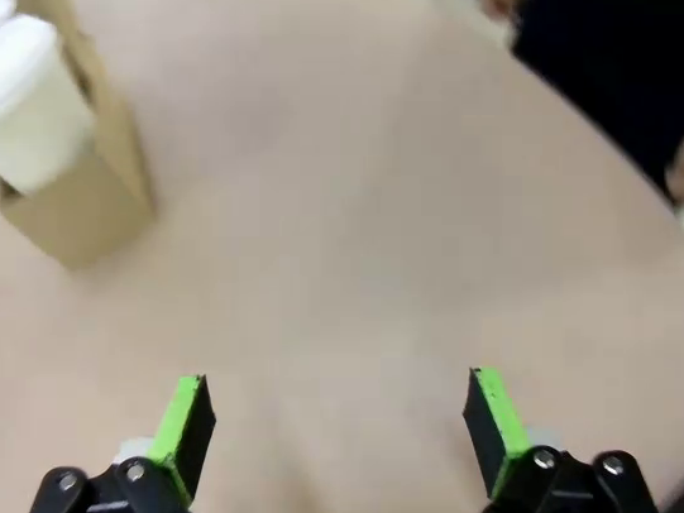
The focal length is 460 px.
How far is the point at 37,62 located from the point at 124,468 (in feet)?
0.667

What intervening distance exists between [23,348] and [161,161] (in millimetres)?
191

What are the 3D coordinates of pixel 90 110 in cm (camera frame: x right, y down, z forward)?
(-15.9, -9.4, 25.3)

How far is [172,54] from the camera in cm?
43.9

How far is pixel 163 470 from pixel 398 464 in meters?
0.169

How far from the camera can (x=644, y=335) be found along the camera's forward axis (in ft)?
0.806

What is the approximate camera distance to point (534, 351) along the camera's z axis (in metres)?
0.252

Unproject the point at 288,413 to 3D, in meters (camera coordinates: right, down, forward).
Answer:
(-0.030, 0.090, 0.252)

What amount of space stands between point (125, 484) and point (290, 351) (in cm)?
18.7

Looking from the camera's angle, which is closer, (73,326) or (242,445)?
(242,445)

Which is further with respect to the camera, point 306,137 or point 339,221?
point 306,137

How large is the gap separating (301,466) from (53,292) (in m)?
0.233

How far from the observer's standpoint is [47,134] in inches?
8.45

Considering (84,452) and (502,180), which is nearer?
(84,452)

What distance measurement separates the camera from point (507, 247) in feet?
0.939

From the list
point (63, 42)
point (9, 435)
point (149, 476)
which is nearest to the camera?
point (149, 476)

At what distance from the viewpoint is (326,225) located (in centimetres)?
30.9

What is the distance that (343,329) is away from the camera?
0.896 feet

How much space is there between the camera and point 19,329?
298mm

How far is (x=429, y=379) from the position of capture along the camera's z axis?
0.253 m

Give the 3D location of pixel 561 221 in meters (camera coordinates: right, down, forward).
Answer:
(0.150, -0.024, 0.290)

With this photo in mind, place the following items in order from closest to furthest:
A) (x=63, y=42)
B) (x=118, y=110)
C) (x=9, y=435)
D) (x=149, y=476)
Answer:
(x=149, y=476), (x=63, y=42), (x=9, y=435), (x=118, y=110)

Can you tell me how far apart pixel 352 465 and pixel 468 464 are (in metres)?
0.064
